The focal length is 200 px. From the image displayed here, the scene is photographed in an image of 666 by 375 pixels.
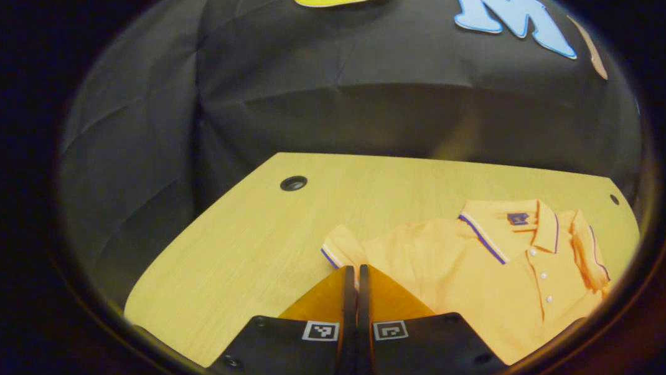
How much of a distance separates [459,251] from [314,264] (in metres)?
0.166

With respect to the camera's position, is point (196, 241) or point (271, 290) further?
point (196, 241)

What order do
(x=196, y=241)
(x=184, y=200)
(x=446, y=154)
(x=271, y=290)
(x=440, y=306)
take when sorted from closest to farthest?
(x=440, y=306)
(x=271, y=290)
(x=196, y=241)
(x=446, y=154)
(x=184, y=200)

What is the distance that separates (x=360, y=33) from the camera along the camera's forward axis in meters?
0.315

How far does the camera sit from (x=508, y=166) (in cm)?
32.3

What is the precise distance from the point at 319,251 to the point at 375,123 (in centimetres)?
34.6

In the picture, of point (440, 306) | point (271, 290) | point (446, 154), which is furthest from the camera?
point (446, 154)

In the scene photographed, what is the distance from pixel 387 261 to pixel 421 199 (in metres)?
0.140

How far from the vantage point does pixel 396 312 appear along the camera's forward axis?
75mm

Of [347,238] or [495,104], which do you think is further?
[495,104]

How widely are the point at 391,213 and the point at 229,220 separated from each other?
0.261 meters

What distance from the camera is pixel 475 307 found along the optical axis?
0.116 metres

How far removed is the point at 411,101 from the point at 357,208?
11.25 inches

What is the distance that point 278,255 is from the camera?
0.759ft

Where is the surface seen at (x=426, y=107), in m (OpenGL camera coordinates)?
(0.195, 0.194, -0.359)

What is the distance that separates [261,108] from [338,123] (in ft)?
0.872

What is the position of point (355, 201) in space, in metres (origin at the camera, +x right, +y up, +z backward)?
(0.034, -0.025, -0.309)

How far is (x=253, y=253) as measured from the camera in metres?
0.236

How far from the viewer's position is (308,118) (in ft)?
1.640

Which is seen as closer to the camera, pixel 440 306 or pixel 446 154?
pixel 440 306

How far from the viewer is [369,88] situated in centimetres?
38.7

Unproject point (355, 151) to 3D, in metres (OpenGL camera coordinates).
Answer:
(0.058, 0.104, -0.501)

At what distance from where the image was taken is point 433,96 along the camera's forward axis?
33.7 cm
